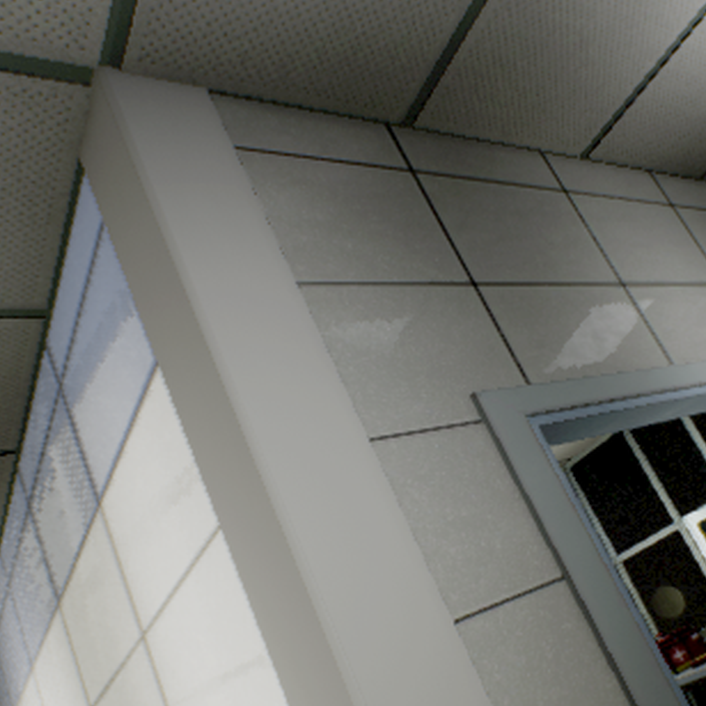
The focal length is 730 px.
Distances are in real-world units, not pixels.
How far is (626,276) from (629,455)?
5329 millimetres

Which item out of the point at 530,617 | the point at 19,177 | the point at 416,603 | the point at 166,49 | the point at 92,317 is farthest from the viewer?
the point at 92,317

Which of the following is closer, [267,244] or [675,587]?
[267,244]

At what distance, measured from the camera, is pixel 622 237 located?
3.08m

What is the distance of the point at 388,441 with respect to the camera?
1.84 meters

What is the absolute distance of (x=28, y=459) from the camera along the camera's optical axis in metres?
3.54

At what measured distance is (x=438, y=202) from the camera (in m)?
2.58

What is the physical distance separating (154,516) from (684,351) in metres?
2.02

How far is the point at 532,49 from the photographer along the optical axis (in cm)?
265

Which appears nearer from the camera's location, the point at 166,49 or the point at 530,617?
the point at 530,617

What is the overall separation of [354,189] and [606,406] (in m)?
1.06

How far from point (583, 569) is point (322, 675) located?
0.76 metres

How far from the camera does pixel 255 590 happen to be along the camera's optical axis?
1.69 metres

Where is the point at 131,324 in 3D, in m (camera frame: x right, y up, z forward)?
(-0.61, 0.07, 2.25)

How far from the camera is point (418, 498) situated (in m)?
1.77

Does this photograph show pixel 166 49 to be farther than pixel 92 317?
No

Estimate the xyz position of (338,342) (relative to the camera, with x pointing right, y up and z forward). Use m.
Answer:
(-0.03, 0.02, 1.97)

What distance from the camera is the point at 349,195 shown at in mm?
2374

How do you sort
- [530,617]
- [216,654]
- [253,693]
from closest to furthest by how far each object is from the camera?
[530,617]
[253,693]
[216,654]

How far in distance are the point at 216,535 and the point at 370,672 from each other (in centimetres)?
65

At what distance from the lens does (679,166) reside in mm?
3659

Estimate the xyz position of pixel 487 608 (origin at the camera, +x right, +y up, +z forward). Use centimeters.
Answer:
(32, -61, 165)

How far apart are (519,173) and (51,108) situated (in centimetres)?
164
